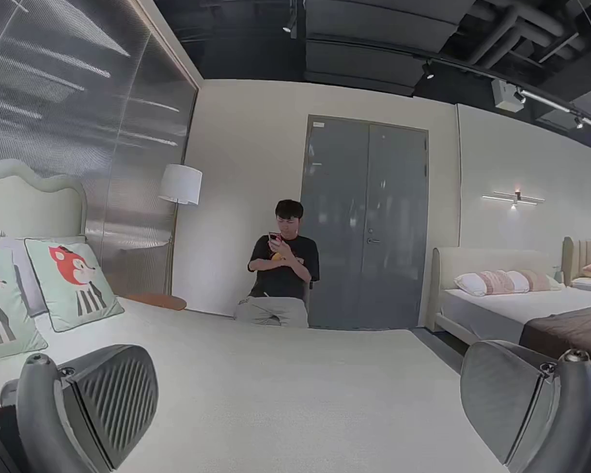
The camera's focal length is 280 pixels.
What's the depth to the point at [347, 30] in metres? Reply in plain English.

It's 1.99 meters away.

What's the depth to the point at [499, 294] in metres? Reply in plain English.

It's 2.25 meters away.

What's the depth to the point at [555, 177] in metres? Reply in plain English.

It's 2.79 meters away.

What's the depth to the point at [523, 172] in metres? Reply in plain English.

It's 2.84 meters away.

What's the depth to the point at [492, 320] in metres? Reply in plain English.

It's 1.73 meters away.

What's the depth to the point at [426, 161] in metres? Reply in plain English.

It's 2.93 meters away.

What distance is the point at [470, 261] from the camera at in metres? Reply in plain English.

2.68 meters or so.

